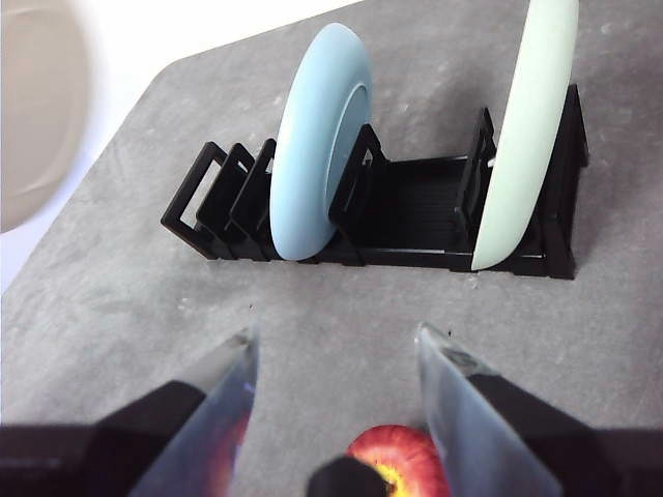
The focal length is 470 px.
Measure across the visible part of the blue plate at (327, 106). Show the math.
Actual size ≈ 17.8 cm
Edges: (282, 256), (352, 32)
Apparent size = √((352 − 282)² + (256 − 32)²) = 235 px
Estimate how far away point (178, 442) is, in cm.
7.9
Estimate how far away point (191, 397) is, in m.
0.088
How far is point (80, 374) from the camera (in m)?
0.559
